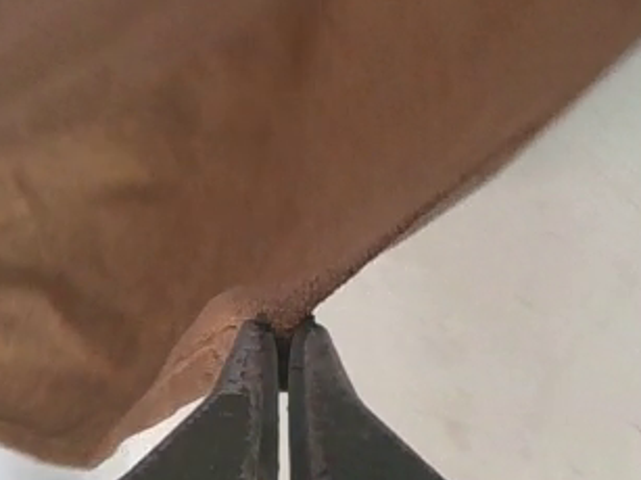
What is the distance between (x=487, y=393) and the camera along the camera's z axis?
410 millimetres

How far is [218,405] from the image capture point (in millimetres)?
104

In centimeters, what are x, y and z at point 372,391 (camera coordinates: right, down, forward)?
(2.6, 7.7, 46.1)

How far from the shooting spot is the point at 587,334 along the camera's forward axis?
0.37m

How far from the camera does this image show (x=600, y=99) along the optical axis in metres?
0.37

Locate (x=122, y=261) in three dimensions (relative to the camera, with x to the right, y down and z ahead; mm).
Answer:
(-71, 8, 320)

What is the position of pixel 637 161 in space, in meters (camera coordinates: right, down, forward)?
(0.125, -0.031, 0.358)

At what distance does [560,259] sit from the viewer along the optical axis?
0.38 meters

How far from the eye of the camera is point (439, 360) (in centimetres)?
42.9

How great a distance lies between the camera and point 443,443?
42.7cm

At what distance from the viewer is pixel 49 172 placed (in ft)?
1.05

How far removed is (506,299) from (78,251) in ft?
0.62

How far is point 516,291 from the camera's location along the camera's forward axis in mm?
398
